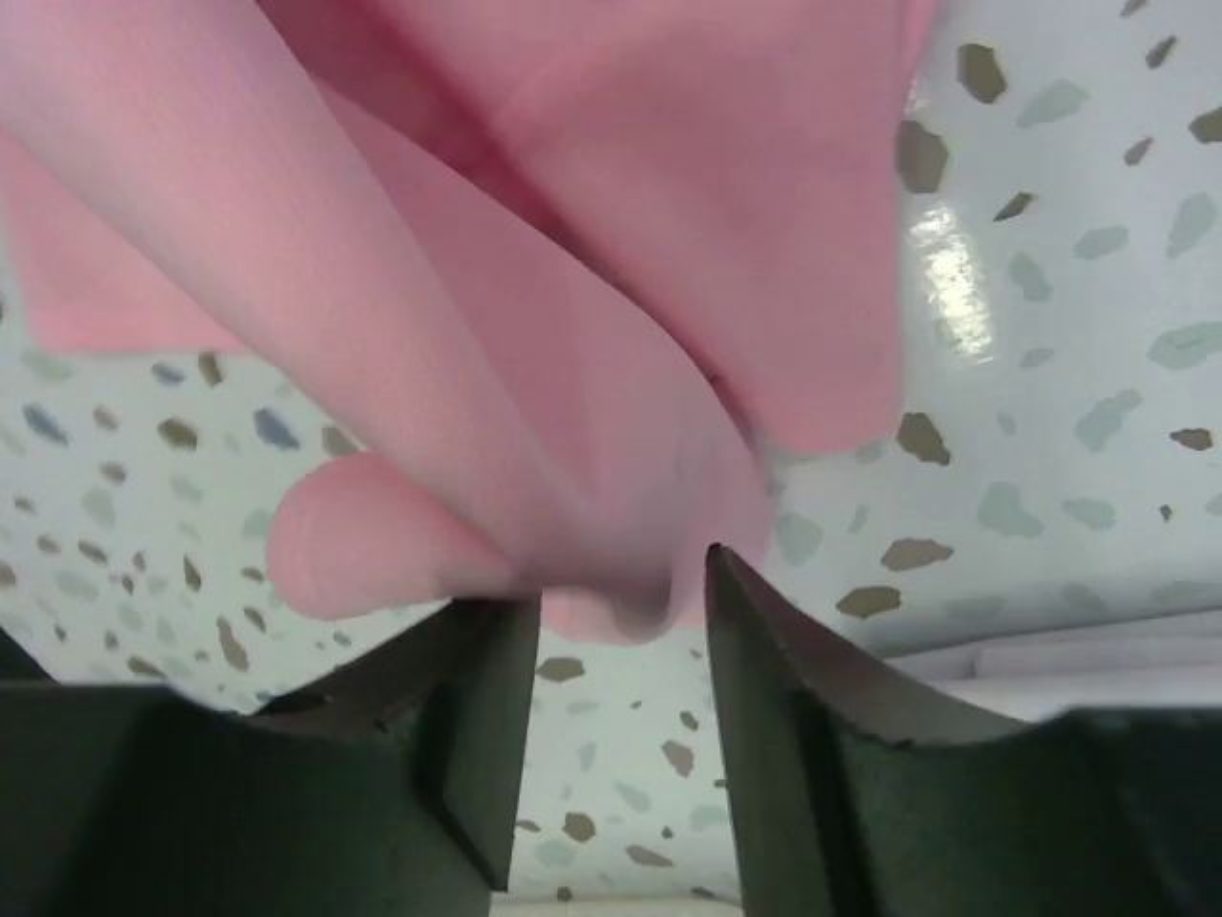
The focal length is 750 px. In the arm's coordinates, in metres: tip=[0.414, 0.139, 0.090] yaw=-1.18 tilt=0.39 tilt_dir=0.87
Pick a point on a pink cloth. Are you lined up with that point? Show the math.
Pink cloth: pixel (312, 182)
Where the gripper would land: (619, 560)
Offset right in the picture ≈ -0.029 m
Offset up in the picture ≈ 0.076 m
Picture right, in the arm's axes = (cos(yaw), sin(yaw)) = (cos(-1.18), sin(-1.18)) = (0.381, -0.925)
Picture up, in the arm's axes = (-sin(yaw), cos(yaw)) = (0.925, 0.381)
Move = offset right * picture right + offset up * picture up = -0.029 * (0.381, -0.925) + 0.076 * (0.925, 0.381) = (0.059, 0.056) m
Target = tip + move = (0.414, 0.139) + (0.059, 0.056) = (0.473, 0.195) m
Length of the move = sqrt(0.059^2 + 0.056^2) = 0.081 m
Lined up (within 0.02 m)? 0.081 >= 0.02, so no
